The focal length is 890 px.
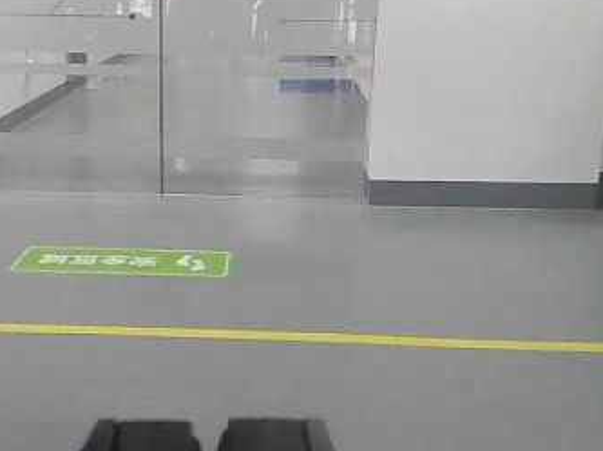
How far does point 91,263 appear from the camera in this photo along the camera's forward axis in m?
3.00

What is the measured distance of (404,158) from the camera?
12.470 feet

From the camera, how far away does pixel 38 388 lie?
2.12 metres

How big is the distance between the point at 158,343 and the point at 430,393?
71.2cm

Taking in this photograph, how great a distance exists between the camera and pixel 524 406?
7.127ft

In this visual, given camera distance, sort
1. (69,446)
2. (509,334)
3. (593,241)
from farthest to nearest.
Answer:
(593,241), (509,334), (69,446)

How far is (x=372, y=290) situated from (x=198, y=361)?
74.4 centimetres

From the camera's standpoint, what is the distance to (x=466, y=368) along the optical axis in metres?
2.35

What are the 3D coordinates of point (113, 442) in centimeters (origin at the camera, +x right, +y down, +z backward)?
(-2.5, 2.9, -11.9)

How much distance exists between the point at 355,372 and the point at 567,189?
1901 mm

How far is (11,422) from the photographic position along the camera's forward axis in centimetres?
195.6

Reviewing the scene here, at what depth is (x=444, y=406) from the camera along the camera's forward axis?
214.0 centimetres

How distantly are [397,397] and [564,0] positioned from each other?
2116mm

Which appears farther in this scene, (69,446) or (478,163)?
(478,163)

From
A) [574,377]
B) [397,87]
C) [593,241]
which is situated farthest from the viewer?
[397,87]

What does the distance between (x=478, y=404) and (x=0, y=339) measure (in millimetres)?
1233

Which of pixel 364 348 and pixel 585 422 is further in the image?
pixel 364 348

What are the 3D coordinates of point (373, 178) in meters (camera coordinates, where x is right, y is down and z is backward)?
(0.296, -0.196, -3.821)

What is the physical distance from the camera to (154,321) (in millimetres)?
2545

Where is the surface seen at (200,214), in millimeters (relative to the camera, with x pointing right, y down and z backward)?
(-403, -43, -3582)

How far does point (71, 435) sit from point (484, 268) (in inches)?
64.40

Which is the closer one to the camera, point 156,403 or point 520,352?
point 156,403

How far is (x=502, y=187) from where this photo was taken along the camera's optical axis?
3.85 metres
